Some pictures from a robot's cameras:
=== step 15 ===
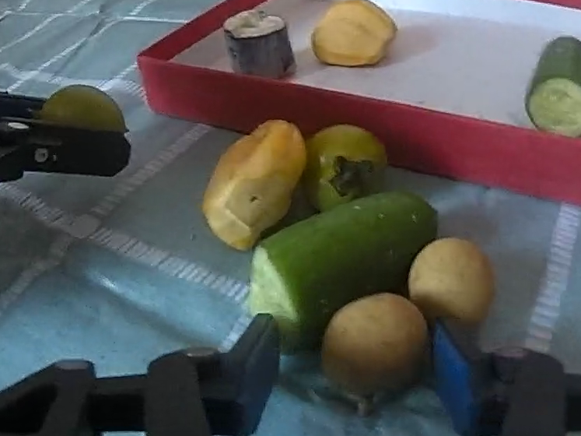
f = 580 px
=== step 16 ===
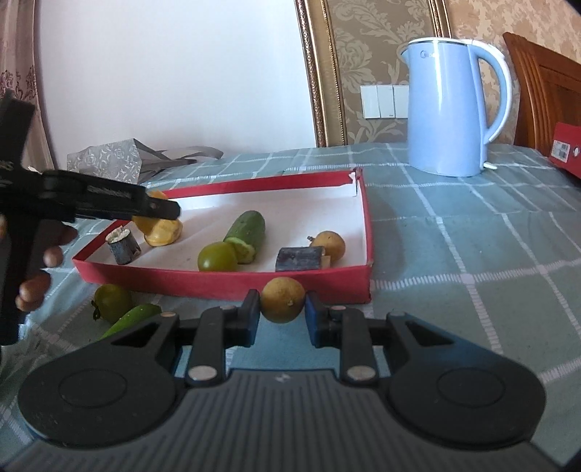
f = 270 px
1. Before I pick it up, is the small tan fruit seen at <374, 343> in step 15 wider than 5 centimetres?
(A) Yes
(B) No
B
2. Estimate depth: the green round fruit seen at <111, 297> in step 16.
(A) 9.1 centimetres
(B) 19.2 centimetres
B
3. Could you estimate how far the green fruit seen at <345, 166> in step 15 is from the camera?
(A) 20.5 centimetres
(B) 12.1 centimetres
A
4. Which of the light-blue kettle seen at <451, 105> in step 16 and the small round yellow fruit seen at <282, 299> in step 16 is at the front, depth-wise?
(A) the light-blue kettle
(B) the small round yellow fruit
B
